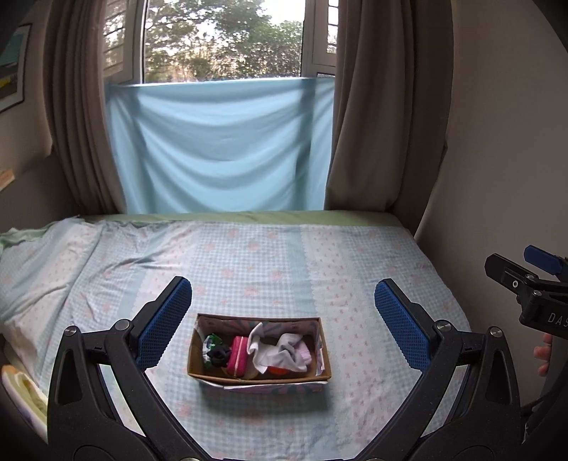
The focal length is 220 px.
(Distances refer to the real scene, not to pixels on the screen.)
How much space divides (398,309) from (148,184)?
135.8cm

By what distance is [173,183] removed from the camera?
1.125m

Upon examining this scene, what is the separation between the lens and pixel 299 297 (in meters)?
0.658

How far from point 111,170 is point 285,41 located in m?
1.083

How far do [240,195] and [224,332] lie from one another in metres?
0.828

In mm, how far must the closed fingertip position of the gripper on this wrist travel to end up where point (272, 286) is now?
591

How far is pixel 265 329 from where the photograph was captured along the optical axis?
20.18 inches

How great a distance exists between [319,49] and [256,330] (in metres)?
1.164

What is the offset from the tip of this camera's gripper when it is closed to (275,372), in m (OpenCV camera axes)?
(-0.021, 0.337, 0.300)

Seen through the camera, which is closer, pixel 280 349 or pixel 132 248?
pixel 280 349

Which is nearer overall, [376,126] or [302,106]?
[376,126]

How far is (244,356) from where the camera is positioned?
16.60 inches

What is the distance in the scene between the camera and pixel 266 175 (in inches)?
45.95

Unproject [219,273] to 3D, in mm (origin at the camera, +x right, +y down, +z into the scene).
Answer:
(-225, 190, 720)

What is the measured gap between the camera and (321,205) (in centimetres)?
129.7

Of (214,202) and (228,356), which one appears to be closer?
(228,356)

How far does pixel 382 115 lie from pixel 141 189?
135.2 cm

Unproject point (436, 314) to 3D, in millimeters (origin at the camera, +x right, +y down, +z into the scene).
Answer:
(529, 332, 566)

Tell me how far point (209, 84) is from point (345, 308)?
3.633ft

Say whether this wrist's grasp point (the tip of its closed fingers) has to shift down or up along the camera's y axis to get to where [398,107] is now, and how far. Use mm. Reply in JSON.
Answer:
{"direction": "up", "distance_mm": 496}

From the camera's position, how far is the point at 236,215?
0.995m

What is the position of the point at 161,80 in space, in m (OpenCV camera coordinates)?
(-0.628, -0.710, 0.824)

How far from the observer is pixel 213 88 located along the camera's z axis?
0.877 metres

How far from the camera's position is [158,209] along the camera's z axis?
3.957ft

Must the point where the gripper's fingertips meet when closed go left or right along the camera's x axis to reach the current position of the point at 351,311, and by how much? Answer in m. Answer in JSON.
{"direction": "right", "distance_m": 0.212}

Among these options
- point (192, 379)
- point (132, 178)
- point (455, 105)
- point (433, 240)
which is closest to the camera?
point (192, 379)

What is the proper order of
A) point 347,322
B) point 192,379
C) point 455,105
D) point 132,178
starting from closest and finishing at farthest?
point 192,379
point 347,322
point 455,105
point 132,178
